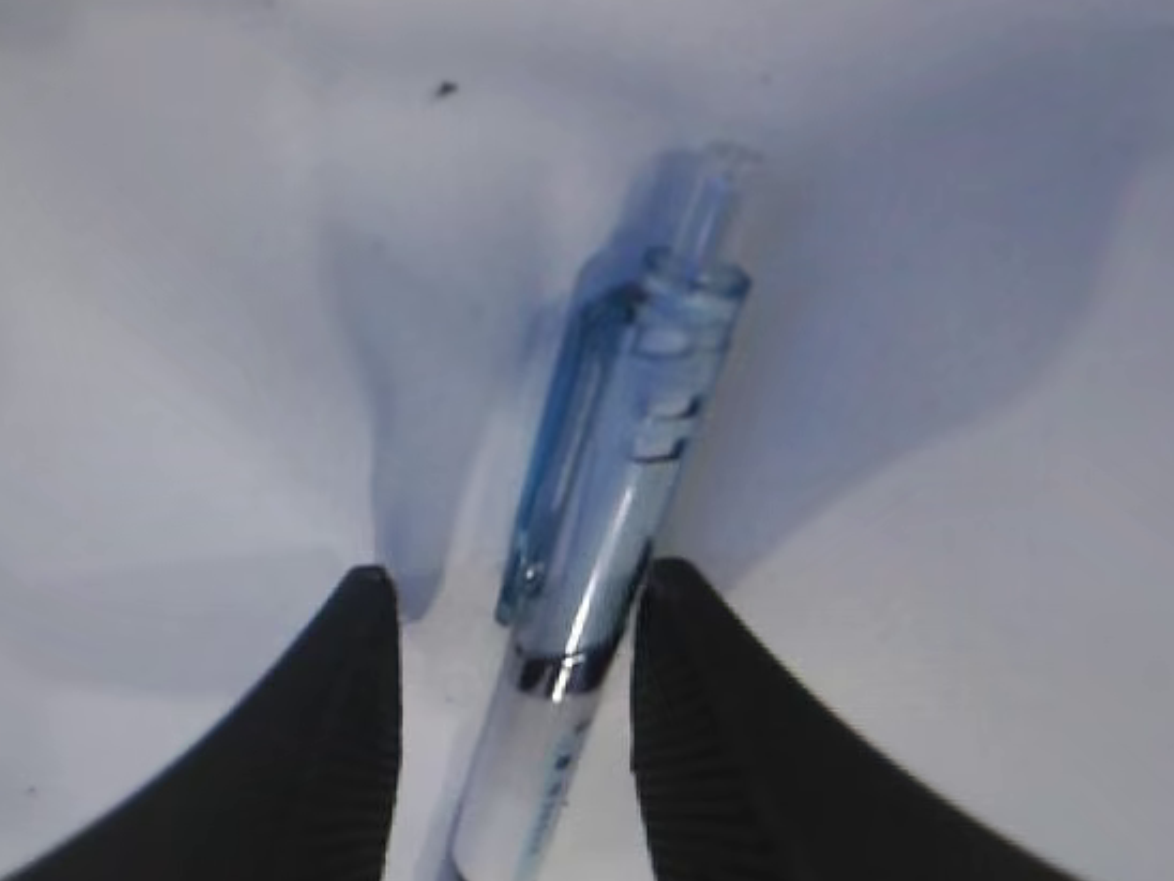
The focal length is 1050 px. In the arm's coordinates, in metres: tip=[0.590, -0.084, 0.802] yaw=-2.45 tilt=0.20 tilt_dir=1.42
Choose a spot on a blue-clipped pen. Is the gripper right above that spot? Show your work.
Blue-clipped pen: at (605, 519)
Spot straight below the gripper: (508, 593)
Error right in the image ≈ 0.010 m
Error up in the image ≈ 0.015 m
Image right, in the arm's axes = (cos(yaw), sin(yaw)) = (cos(-2.45), sin(-2.45)) = (-0.770, -0.638)
Image up, in the arm's axes = (-sin(yaw), cos(yaw)) = (0.638, -0.770)
Move = error right × image right + error up × image up = 0.010 × (-0.770, -0.638) + 0.015 × (0.638, -0.770) = (0.002, -0.018) m
Goal = tip + move = (0.590, -0.084) + (0.002, -0.018) = (0.592, -0.102) m
Distance to move = √(0.002² + (-0.018)²) = 0.018 m
Lined up (within 0.02 m)? 0.018 < 0.02, so yes
